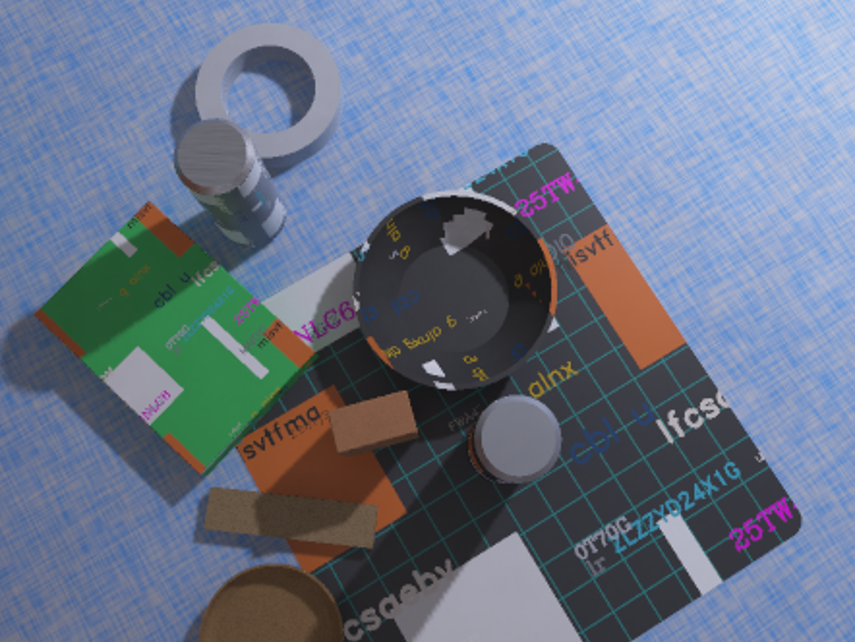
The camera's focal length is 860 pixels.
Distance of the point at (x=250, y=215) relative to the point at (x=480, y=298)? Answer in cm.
18.7

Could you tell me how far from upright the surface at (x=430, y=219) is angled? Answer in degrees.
39

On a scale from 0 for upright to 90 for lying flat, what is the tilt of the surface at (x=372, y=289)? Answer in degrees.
38

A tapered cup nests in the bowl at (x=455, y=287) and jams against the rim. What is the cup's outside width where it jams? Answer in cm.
14.3

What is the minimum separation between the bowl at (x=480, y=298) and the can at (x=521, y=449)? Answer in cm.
1.8

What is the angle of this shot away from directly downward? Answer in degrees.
11

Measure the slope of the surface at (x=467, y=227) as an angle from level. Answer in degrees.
48

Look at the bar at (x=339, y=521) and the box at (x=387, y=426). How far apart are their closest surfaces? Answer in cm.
3.3

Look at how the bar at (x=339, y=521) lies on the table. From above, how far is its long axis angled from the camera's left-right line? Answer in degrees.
6

